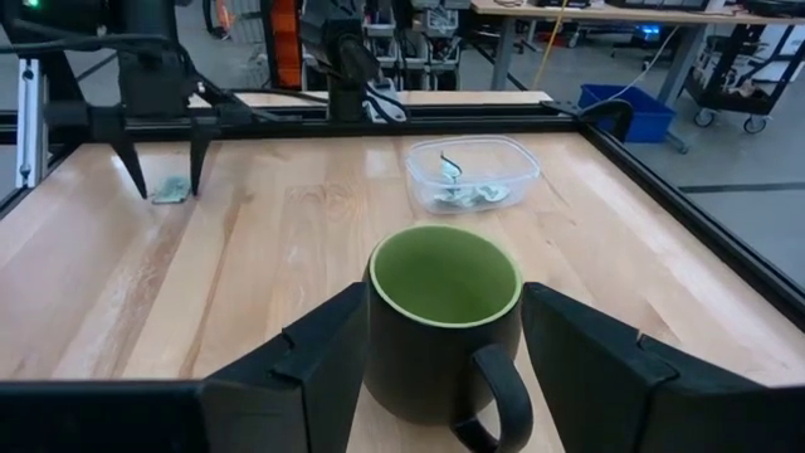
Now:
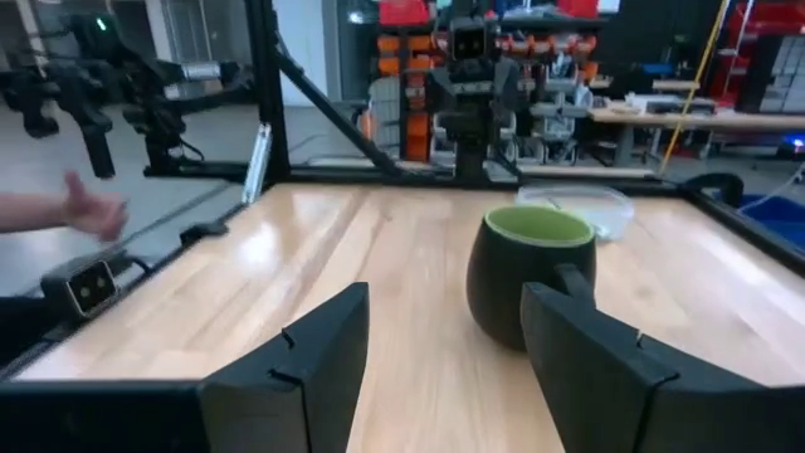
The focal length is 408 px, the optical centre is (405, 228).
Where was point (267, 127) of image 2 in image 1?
[32, 63]
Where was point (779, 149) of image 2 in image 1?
[632, 36]
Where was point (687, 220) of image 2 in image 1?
[584, 163]
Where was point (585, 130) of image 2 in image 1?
[467, 20]
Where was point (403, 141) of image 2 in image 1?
[269, 38]
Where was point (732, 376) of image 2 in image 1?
on the gripper
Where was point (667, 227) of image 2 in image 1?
[567, 174]
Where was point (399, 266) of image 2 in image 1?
[263, 284]
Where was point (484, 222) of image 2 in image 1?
[369, 278]
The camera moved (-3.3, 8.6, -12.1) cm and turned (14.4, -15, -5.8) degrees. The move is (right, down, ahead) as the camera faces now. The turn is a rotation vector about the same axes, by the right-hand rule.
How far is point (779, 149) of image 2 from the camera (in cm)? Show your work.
In image 1: (632, 36)
Lens distortion: small
Corrected for the turn = (632, 36) rotated by (-14.4, 15, 5.8) degrees = (788, 156)
Shift in x = 788 - 779 = 9 px, too small to triangulate
Estimated depth ≈ 421.0 cm
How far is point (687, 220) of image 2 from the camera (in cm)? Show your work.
In image 1: (584, 163)
Lens distortion: small
Corrected for the turn = (584, 163) rotated by (-14.4, 15, 5.8) degrees = (732, 292)
Shift in y = 292 - 220 = 72 px
Pixels from centre = 292 - 228 = 64 px
Depth = (focal length × move down - pixels from centre × move ahead) / shift = (408 × 8.6 - 64 × (-12.1)) / 72 = (3508.8 - (-774.4)) / 72 = 4283.2 / 72 = 59.5 cm
